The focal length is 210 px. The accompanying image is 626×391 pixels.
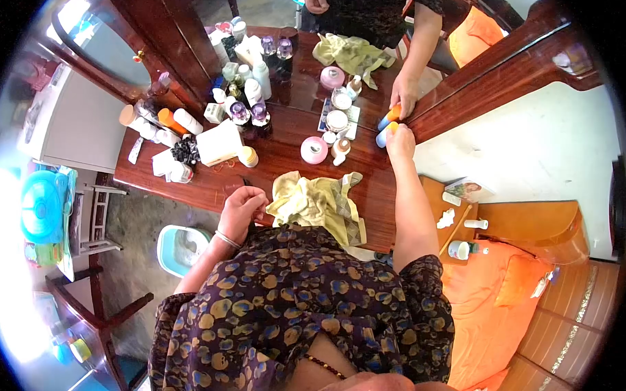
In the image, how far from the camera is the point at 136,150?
0.564 meters

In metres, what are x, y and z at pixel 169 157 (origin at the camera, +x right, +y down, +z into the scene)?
(-0.447, -0.126, 0.543)

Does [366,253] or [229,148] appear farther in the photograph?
[366,253]

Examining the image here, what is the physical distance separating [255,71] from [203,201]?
1.392ft

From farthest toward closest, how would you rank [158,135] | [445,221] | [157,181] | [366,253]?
[366,253] > [445,221] > [157,181] > [158,135]

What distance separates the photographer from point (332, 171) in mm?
679

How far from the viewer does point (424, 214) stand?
0.375m

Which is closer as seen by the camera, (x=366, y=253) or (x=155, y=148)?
(x=155, y=148)

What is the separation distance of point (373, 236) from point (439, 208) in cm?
55.7

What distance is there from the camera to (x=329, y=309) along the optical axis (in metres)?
0.213

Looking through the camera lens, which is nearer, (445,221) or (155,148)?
(155,148)

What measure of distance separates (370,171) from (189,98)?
0.608 m

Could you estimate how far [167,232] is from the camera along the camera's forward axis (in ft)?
3.581

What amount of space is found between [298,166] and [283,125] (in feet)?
0.470

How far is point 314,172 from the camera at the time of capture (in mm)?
669

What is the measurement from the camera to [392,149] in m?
0.479

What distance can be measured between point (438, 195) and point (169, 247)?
1621 millimetres

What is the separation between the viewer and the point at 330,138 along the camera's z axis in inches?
23.99

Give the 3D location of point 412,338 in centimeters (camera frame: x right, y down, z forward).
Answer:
(11.1, 15.2, 17.2)

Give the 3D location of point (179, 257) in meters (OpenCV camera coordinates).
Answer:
(-0.890, 0.400, 1.160)

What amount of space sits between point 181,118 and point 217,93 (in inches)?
4.92

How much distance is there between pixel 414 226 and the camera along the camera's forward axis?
1.209 ft

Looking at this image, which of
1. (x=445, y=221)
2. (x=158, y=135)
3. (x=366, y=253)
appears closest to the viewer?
(x=158, y=135)
